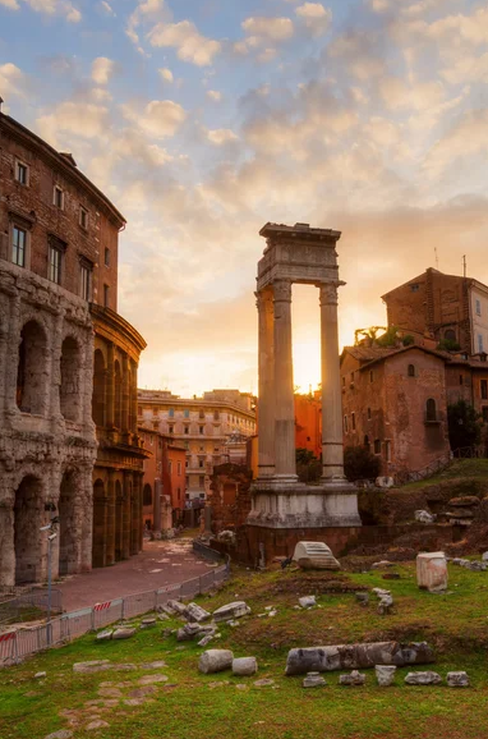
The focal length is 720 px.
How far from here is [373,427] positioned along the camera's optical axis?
47.6 metres

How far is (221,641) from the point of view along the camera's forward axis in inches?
555

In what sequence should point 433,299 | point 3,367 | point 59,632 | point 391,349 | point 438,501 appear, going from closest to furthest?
point 59,632 → point 3,367 → point 438,501 → point 391,349 → point 433,299

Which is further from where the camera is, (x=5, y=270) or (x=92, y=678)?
(x=5, y=270)

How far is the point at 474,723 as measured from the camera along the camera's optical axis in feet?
30.5

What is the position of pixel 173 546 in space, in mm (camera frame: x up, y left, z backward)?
(-11728, 4697, -47871)

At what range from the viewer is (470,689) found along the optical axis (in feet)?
34.6

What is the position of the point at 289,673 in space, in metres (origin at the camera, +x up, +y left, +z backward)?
(-4.84, -0.72, -11.52)

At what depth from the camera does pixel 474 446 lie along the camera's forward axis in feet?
155

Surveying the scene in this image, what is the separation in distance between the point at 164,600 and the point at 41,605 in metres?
3.51

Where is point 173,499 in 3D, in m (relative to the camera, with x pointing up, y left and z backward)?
(-13.80, 7.54, -76.87)

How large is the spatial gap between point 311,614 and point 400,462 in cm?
3134

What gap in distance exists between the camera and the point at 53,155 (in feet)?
101

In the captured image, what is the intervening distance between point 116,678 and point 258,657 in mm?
2480

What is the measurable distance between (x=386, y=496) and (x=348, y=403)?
18893mm

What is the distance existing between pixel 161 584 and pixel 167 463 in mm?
45953

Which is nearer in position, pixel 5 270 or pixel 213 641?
pixel 213 641

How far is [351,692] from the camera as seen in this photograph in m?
10.6

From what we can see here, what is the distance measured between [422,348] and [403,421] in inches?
192

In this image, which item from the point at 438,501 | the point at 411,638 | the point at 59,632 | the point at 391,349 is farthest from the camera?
the point at 391,349

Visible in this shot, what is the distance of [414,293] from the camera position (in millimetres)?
63607

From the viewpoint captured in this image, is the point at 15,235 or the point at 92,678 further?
the point at 15,235

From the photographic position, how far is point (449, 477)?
129ft
